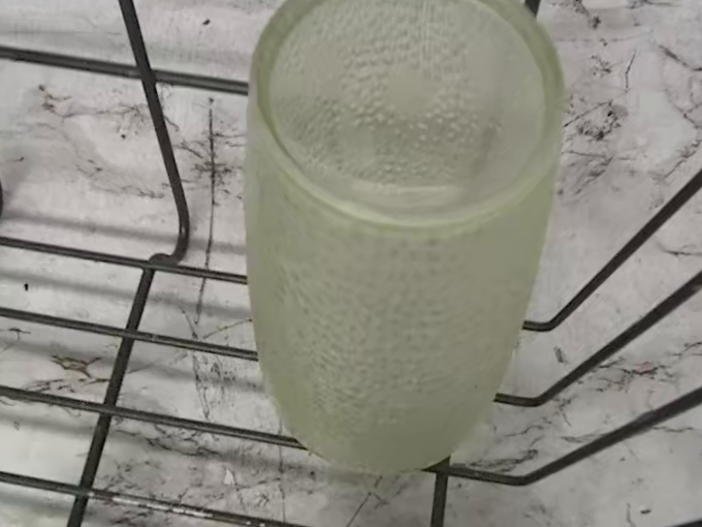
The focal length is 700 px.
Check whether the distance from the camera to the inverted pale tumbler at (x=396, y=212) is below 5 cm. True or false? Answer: False.
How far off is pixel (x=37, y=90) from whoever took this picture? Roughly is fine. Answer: Roughly 32 cm.
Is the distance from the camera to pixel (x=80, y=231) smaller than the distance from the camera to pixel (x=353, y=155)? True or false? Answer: False.
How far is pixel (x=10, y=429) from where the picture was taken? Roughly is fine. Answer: Roughly 24 cm.
